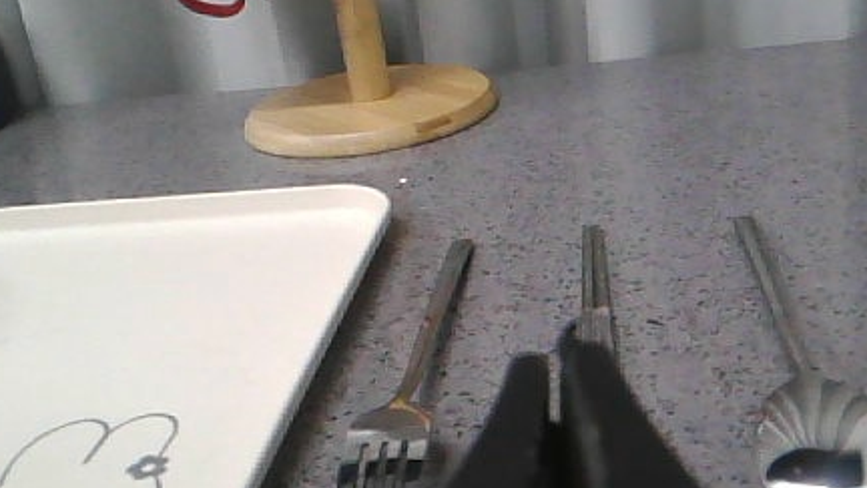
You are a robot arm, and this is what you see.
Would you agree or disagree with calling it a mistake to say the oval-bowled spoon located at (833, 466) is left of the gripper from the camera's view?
Agree
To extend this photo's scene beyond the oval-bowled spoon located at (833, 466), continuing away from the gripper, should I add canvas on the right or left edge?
Right
